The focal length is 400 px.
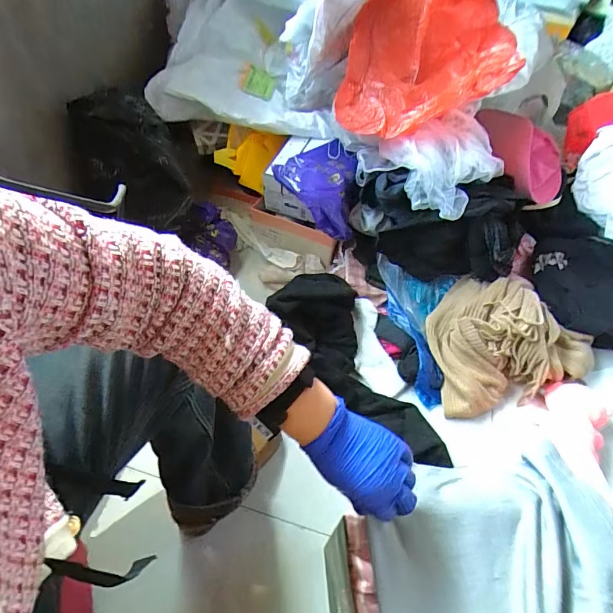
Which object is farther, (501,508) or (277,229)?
(277,229)

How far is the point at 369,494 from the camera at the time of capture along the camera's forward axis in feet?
1.290

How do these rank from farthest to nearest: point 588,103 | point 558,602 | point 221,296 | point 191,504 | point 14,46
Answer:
point 588,103, point 14,46, point 191,504, point 558,602, point 221,296

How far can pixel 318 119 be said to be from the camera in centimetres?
106.9

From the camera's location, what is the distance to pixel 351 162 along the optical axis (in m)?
1.026

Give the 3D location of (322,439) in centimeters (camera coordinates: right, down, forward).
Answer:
(1.6, 13.0, 39.4)

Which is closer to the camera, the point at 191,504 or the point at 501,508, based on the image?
the point at 501,508

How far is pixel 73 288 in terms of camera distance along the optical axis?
0.262 meters

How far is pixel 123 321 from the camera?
313 mm

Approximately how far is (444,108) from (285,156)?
0.422 meters

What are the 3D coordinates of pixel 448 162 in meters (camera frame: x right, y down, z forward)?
(0.302, -0.305, 0.850)

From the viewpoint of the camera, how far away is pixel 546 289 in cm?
99.2

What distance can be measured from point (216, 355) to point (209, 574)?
0.580 metres

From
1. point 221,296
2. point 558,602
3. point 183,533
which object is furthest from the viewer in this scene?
point 183,533

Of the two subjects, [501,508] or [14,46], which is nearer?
[501,508]

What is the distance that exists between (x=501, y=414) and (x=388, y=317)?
0.339m

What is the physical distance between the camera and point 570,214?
1125 millimetres

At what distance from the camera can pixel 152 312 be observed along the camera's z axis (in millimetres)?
331

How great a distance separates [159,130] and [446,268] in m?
0.789

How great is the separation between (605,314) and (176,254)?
39.49 inches

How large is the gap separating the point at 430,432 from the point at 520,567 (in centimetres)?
40.2

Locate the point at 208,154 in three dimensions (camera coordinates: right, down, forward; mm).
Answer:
(-286, -444, 1174)

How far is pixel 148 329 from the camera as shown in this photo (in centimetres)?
33.8
